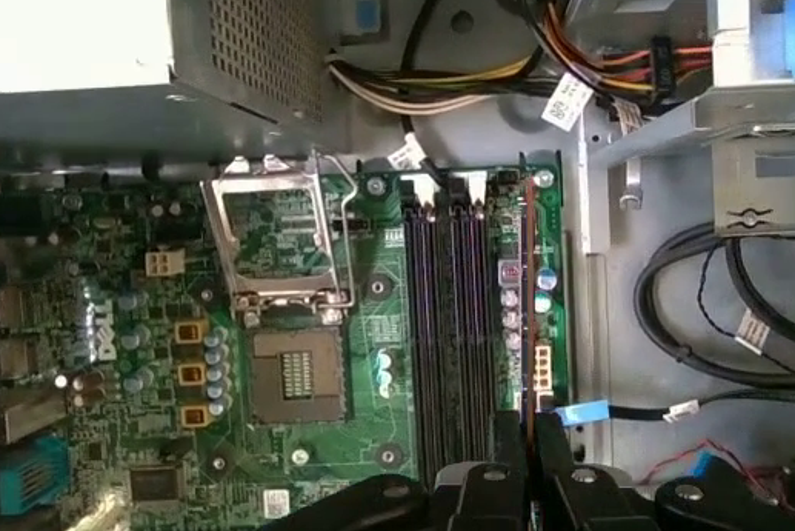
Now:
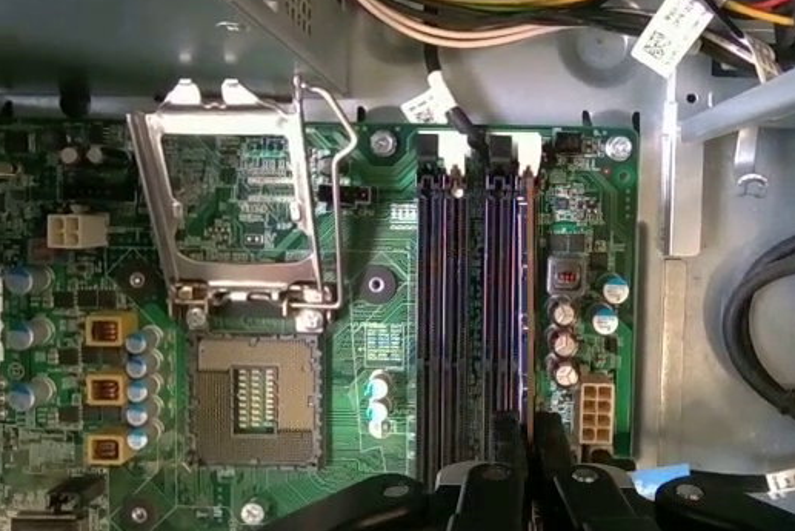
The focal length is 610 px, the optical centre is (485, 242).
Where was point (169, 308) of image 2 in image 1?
[232, 313]
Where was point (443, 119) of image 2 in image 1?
[417, 165]
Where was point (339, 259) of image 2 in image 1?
[350, 271]
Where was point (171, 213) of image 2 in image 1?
[230, 246]
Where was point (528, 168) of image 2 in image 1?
[477, 199]
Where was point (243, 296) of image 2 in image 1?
[284, 301]
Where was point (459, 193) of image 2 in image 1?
[431, 218]
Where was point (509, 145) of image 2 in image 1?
[463, 184]
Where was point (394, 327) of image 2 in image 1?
[392, 317]
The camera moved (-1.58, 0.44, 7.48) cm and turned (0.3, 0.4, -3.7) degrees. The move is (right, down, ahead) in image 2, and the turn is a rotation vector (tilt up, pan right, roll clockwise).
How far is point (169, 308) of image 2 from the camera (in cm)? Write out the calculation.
In image 1: (232, 313)
Lens distortion: small
Without the rotation = (232, 313) rotated by (-0.3, -0.4, 3.7) degrees = (223, 300)
Shift in x = 223 − 169 = 54 px
Pixels from centre = 223 − 485 = -262 px
Depth = (focal length × move right − pixels from centre × move ahead) / shift = (610 × (-1.58) − (-262) × 7.48) / 54 = (-963.8 − (-1959.76)) / 54 = 995.96 / 54 = 18.4 cm
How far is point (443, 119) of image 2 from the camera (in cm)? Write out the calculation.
In image 1: (417, 165)
Lens distortion: small
Without the rotation = (417, 165) rotated by (-0.3, -0.4, 3.7) degrees = (418, 164)
Shift in y = 164 − 119 = 45 px
Pixels from centre = 164 − 242 = -78 px
Depth = (focal length × move down − pixels from centre × move ahead) / shift = (610 × 0.44 − (-78) × 7.48) / 45 = (268.4 − (-583.44)) / 45 = 851.84 / 45 = 18.9 cm
